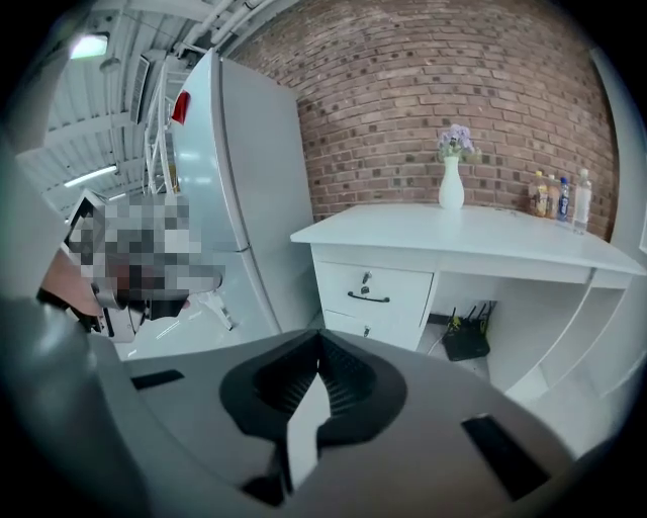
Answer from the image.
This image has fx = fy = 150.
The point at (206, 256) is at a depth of 73.0 centimeters.
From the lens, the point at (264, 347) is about 7.2 centimeters away.
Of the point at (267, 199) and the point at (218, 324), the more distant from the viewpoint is the point at (218, 324).
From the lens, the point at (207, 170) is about 43.8 centimeters away.
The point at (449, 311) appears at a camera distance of 72.9 centimeters.
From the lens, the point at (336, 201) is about 90.5 centimeters away.
